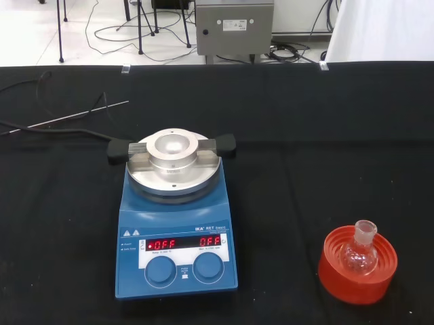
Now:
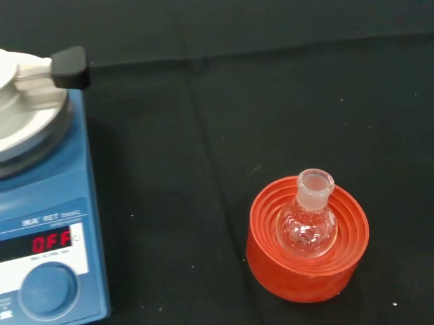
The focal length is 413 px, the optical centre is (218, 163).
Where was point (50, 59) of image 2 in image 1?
[215, 140]
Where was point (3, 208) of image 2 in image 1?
[184, 219]
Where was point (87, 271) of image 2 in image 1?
[228, 260]
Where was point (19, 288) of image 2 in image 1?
[192, 263]
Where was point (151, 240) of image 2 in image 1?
[258, 253]
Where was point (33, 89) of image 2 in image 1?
[204, 155]
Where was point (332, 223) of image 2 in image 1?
[374, 256]
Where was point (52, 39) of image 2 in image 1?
[194, 120]
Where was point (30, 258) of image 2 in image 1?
[199, 248]
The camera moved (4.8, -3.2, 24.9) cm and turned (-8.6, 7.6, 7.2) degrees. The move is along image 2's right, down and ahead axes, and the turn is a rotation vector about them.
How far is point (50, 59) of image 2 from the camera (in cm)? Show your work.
Match in image 1: (215, 140)
Lens distortion: small
With the camera's turn undone = (215, 140) rotated by (8.6, -7.6, -7.2) degrees = (152, 80)
Disparity in x = 152 - 50 = 102 px
Pixels from centre = 152 - 218 = -66 px
Depth = (focal length × move right - pixels from centre × move ahead) / disparity = (413 × 4.8 - (-66) × 24.9) / 102 = (1982.4 - (-1643.4)) / 102 = 3625.8 / 102 = 35.5 cm
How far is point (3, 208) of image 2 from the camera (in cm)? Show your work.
Match in image 1: (184, 219)
Lens distortion: small
With the camera's turn undone = (184, 219) rotated by (8.6, -7.6, -7.2) degrees = (132, 165)
Disparity in x = 132 - 3 = 129 px
Pixels from centre = 132 - 218 = -86 px
Depth = (focal length × move right - pixels from centre × move ahead) / disparity = (413 × 4.8 - (-86) × 24.9) / 129 = (1982.4 - (-2141.4)) / 129 = 4123.8 / 129 = 32.0 cm
